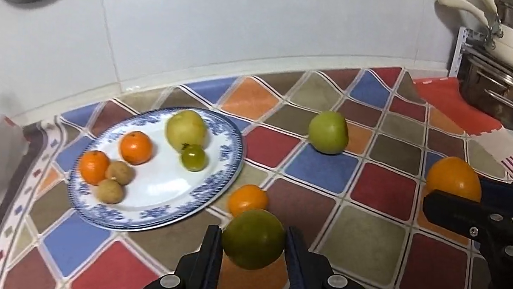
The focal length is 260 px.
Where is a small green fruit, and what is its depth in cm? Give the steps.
Pixel: (328, 129)
Opposite edges: (328, 111), (328, 154)
Size in pixels = 154 - 111 = 43 px
Physical size: about 4.8 cm
Depth = focal length * physical size / size in pixels = 260 * 4.8 / 43 = 29.0 cm
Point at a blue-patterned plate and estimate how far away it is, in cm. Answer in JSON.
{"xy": [165, 193], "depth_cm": 25.6}
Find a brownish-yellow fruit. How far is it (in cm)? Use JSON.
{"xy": [120, 171], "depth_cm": 25.3}
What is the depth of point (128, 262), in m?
0.196
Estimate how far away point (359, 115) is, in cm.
37.5
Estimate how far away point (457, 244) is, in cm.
19.1
